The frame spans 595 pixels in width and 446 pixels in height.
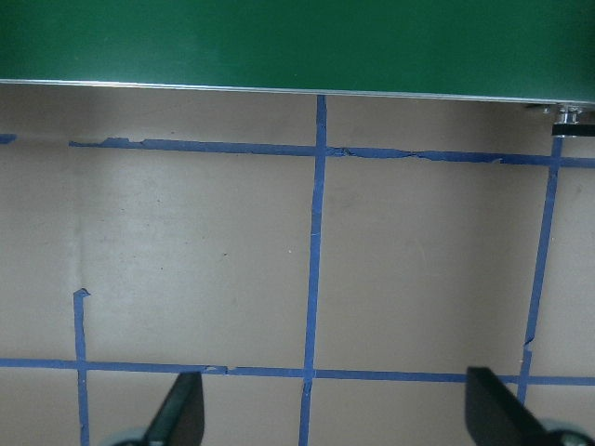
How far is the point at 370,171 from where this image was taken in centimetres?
43.6

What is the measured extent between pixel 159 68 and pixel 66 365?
1.109 feet

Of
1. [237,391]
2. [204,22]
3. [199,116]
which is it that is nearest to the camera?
[204,22]

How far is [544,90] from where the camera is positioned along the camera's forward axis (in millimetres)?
359

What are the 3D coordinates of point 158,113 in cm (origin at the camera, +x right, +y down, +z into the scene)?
(-14.1, -10.7, 42.4)

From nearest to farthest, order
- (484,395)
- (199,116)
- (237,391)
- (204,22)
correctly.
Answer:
1. (484,395)
2. (204,22)
3. (199,116)
4. (237,391)

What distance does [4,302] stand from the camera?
1.495ft

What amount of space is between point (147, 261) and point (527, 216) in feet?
1.31

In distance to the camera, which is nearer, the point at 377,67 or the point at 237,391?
the point at 377,67

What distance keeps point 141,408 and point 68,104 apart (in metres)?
0.33

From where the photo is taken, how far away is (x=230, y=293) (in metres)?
0.46

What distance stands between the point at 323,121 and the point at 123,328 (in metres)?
0.30

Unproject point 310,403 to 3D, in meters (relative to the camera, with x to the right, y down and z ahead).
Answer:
(0.010, 0.203, 0.481)

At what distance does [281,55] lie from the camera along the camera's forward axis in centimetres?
35.0

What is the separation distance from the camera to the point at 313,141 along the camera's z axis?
0.43 meters

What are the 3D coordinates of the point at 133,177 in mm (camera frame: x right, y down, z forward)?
(-170, -45, 434)

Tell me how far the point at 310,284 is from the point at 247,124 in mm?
177

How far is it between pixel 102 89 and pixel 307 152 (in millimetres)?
209

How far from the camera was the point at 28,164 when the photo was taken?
1.412 feet

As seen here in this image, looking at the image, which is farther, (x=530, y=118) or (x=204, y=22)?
(x=530, y=118)

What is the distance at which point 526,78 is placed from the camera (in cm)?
35.7

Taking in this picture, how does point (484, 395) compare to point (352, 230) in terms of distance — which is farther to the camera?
point (352, 230)

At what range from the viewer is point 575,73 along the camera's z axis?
358 mm
